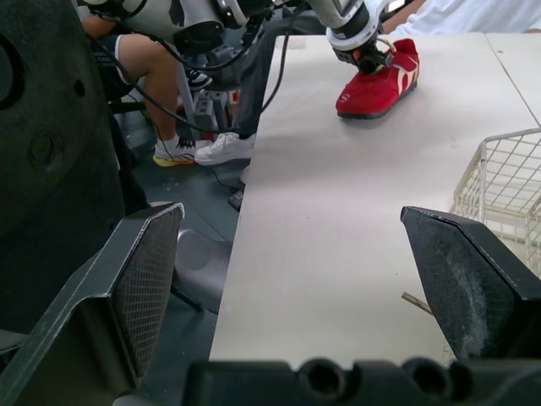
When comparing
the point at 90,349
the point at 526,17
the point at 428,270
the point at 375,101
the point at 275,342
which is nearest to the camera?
the point at 90,349

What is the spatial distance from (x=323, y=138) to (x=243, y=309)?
0.251m

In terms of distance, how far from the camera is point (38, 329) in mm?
56

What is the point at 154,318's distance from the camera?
0.251 feet

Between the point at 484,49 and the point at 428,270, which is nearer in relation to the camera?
the point at 428,270

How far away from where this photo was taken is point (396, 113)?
0.462m

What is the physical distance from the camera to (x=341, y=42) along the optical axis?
42.4cm

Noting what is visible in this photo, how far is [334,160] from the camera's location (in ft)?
1.351

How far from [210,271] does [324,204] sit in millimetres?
229

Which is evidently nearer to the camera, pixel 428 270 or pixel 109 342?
pixel 109 342

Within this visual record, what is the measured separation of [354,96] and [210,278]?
0.336 meters

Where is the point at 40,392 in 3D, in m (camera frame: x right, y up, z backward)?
(-0.036, -0.030, -0.052)

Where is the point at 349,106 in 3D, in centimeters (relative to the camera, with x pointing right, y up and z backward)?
(10.8, 13.0, -44.5)

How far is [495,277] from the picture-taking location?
6.5 centimetres

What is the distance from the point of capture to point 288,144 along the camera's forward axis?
1.446 feet

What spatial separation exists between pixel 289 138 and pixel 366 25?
0.169m

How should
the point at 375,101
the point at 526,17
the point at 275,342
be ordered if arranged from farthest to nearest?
1. the point at 526,17
2. the point at 375,101
3. the point at 275,342

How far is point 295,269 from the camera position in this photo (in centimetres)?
32.2

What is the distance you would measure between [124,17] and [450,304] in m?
0.370

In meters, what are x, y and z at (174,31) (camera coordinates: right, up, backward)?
(-0.099, 0.177, -0.341)

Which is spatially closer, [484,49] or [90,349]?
[90,349]

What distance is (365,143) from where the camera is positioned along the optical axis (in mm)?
428
